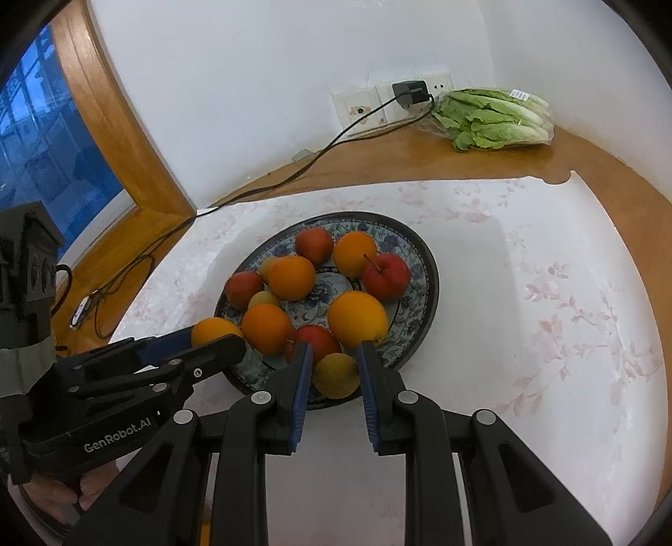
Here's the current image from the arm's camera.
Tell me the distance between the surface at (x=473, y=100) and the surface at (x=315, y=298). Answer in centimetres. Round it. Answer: approx 37 cm
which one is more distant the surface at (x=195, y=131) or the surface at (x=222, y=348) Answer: Looks like the surface at (x=195, y=131).
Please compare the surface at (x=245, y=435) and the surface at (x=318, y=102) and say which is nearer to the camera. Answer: Closer: the surface at (x=245, y=435)
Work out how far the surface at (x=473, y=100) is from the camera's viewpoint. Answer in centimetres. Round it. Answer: Maybe 28 cm.
